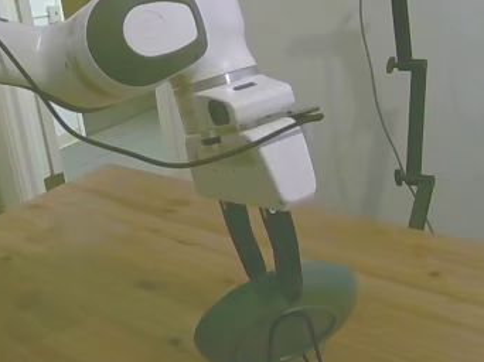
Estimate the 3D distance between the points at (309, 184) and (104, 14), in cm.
22.1
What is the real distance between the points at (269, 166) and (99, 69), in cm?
16.1
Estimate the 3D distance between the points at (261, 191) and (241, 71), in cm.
11.2
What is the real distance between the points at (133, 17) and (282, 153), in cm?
16.6
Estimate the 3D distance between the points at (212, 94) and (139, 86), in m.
0.071
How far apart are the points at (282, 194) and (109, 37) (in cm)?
19.1
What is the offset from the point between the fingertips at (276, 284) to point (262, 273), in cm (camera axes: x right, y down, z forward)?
-1.0, -0.1, 3.4
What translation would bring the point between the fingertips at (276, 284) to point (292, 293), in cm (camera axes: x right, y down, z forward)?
0.8, -0.6, -4.1
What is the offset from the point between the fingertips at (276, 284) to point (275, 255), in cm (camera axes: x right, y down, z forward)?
-0.8, -4.1, -4.2
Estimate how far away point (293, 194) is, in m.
0.460
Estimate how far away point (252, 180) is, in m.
0.498
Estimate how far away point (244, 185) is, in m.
0.518
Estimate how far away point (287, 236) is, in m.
0.508
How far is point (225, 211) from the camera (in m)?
0.595
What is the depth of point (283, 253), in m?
0.508
